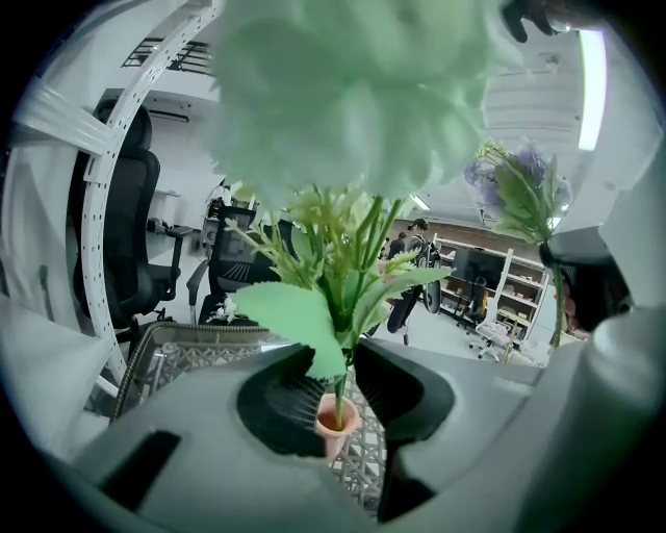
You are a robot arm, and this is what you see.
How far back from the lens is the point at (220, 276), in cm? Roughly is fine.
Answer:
Approximately 76 cm.
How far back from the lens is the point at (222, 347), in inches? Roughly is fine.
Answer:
Approximately 11 in.
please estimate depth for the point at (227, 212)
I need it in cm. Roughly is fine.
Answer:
Approximately 79 cm.
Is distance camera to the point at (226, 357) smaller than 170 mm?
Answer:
No.
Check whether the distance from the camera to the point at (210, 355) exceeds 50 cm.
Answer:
No.
